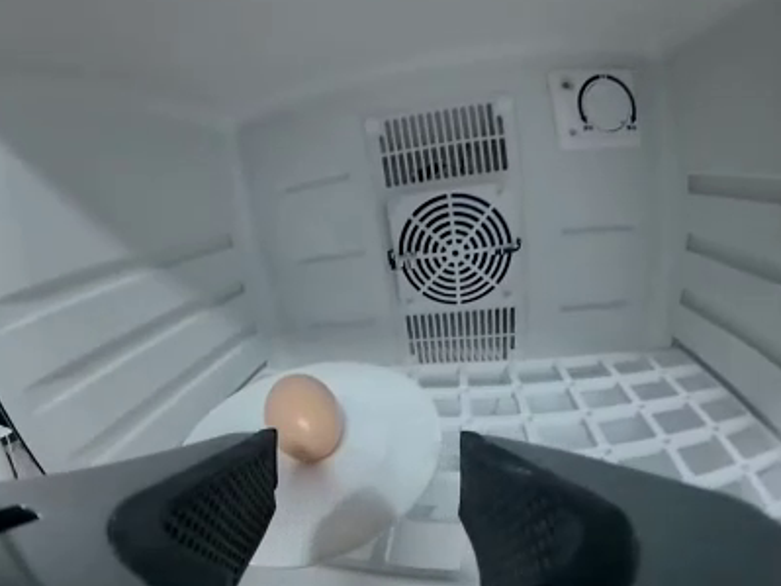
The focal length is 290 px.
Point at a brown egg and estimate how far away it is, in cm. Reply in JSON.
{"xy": [304, 420], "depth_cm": 13.9}
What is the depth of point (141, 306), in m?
0.152
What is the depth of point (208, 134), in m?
0.201
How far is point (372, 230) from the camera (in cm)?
22.2
